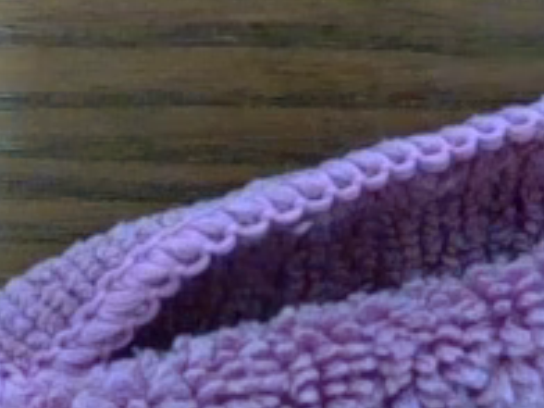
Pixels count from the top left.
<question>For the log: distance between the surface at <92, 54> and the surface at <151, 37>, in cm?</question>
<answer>0.6 centimeters</answer>
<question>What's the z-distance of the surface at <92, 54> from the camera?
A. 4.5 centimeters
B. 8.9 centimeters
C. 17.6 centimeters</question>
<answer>B.</answer>
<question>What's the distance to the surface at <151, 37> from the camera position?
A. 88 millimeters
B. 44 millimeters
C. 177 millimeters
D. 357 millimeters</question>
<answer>A.</answer>
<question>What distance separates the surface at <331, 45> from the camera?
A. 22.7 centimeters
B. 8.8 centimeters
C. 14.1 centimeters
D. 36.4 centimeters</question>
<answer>B.</answer>
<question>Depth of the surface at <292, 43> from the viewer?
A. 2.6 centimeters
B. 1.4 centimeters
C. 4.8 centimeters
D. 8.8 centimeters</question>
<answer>D.</answer>
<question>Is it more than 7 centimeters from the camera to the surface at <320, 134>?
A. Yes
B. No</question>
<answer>A.</answer>
